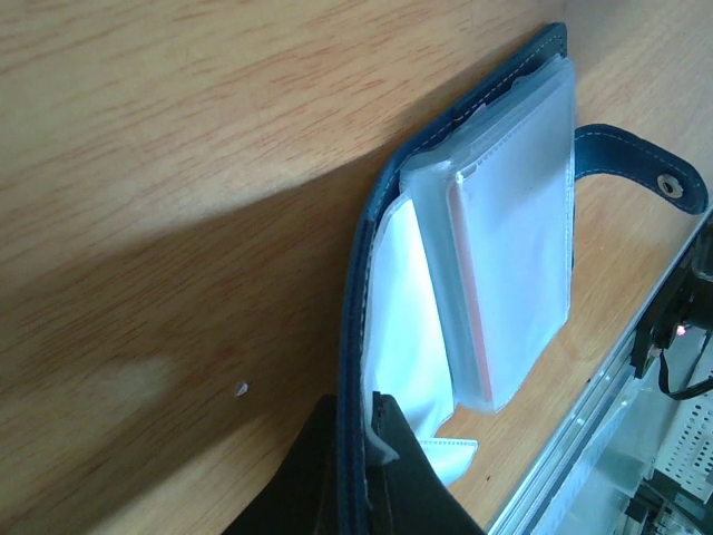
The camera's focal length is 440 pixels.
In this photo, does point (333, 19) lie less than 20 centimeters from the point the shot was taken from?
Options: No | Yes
Yes

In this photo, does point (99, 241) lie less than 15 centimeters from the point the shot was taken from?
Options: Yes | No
Yes

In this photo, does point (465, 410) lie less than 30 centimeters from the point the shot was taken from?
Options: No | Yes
Yes

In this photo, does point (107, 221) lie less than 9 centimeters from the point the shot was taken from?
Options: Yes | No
Yes

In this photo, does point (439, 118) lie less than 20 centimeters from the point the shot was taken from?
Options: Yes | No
Yes

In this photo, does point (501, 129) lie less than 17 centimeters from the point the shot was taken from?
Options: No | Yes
Yes

